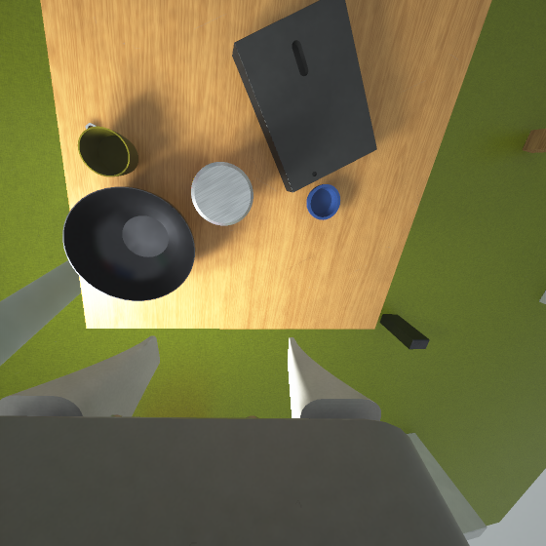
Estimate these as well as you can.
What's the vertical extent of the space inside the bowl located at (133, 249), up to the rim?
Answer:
approx. 67 mm
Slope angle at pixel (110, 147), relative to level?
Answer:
approx. 0 deg
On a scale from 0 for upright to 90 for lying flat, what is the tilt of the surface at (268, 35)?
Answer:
approx. 90 deg
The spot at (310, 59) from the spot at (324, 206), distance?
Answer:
approx. 201 mm
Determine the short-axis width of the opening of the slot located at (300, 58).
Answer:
approx. 13 mm
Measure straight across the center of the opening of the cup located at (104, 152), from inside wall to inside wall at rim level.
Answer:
approx. 52 mm
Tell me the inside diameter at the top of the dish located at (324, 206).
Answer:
approx. 49 mm
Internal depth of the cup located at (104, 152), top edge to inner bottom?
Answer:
approx. 47 mm
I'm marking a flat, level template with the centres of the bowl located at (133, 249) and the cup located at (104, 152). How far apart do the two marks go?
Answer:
approx. 119 mm
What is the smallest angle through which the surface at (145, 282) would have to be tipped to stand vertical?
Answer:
approx. 36 deg
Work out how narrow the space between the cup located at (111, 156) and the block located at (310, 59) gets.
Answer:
approx. 175 mm
